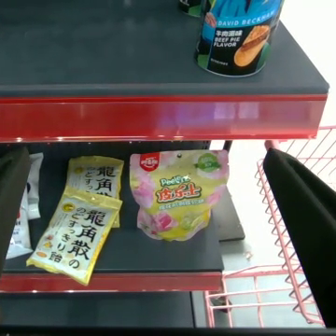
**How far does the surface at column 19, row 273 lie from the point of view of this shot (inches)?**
22.4 in

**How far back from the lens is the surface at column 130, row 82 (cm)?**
27.2 cm

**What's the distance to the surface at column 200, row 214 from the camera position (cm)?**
64.4 cm

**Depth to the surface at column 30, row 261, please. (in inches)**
22.5 in

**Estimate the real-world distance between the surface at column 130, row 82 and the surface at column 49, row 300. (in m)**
0.901 m

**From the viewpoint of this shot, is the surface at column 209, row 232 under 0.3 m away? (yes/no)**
no

